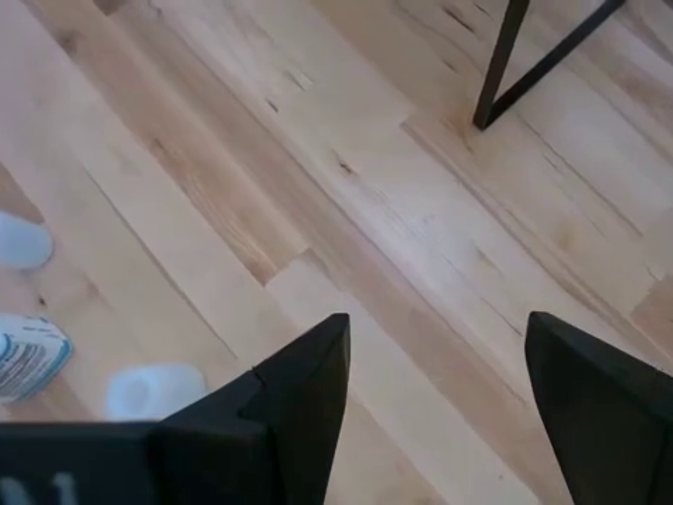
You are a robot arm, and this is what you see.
Which side edge of the frame is the bottle at pixel x=7, y=351 farthest from: right or left?
Right.
Which way, right or left, should a helper shove the white cap at pixel x=154, y=390, as seen by the camera, so the gap between it and the gripper shrinks?
Right.
To crop this photo so the white cap at pixel x=154, y=390 stays in but the bottle at pixel x=7, y=351 is cut off, which side should I trim from, right or left?
Left.
